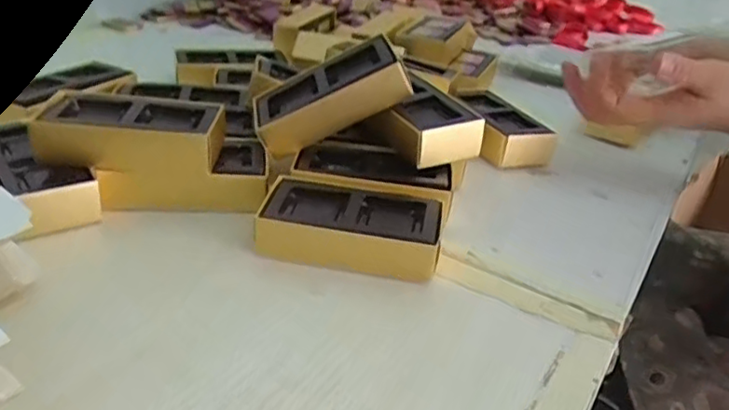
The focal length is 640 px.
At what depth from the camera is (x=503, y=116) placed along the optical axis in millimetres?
593

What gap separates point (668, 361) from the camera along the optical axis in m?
0.653

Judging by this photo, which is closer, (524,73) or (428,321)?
(428,321)

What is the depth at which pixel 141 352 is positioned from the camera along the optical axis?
32.8 cm

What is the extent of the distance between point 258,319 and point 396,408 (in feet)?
0.312

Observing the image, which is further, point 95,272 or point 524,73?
point 524,73

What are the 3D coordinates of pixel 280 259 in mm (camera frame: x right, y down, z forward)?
(-54, 35, 406)

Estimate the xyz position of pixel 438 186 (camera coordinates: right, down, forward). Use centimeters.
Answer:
(5.1, -1.3, 44.4)

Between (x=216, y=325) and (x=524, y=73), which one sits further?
(x=524, y=73)

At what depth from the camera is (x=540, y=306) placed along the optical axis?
39.3 cm

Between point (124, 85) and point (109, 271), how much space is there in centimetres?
24.8

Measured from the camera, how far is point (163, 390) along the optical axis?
1.010ft

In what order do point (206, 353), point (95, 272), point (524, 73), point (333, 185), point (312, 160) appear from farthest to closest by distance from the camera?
point (524, 73) > point (312, 160) > point (333, 185) > point (95, 272) > point (206, 353)

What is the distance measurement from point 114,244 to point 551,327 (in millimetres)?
270

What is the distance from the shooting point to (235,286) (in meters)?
0.378

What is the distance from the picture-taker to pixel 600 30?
107.3 cm

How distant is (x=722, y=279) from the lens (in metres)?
0.799

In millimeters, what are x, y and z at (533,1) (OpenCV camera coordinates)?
(283, -341, 1070)

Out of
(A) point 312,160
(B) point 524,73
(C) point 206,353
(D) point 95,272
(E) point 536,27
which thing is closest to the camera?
(C) point 206,353

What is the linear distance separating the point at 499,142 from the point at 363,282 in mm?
210

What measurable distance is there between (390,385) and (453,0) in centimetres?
90.2

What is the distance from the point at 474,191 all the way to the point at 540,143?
85 millimetres

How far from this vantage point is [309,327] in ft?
1.175
